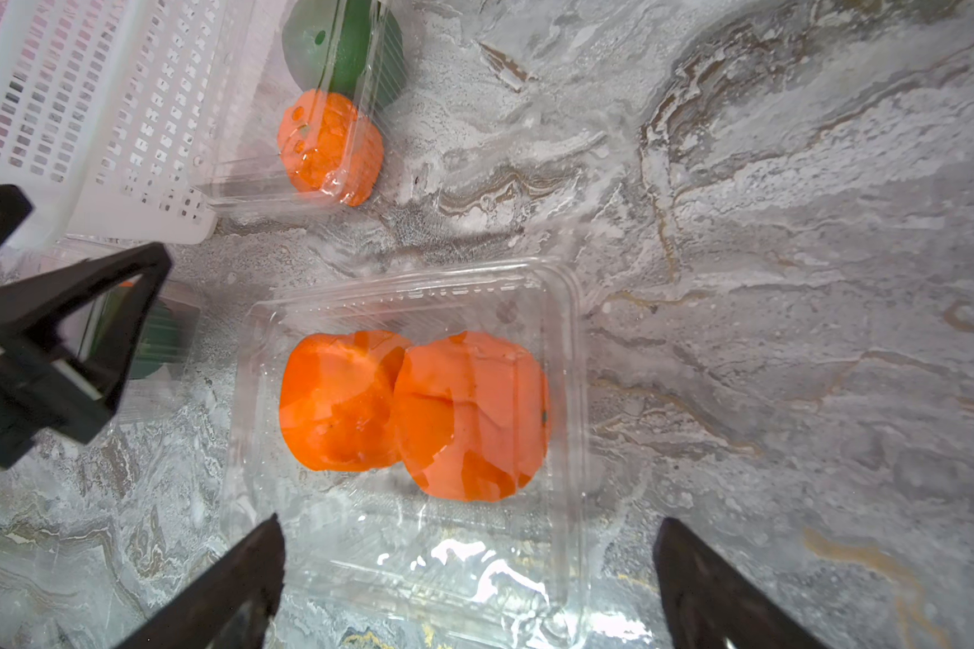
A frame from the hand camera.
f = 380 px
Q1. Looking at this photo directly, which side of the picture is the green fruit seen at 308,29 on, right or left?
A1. left

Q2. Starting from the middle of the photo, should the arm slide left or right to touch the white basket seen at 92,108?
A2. left

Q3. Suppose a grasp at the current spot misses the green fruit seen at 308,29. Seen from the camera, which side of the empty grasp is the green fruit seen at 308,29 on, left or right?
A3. left

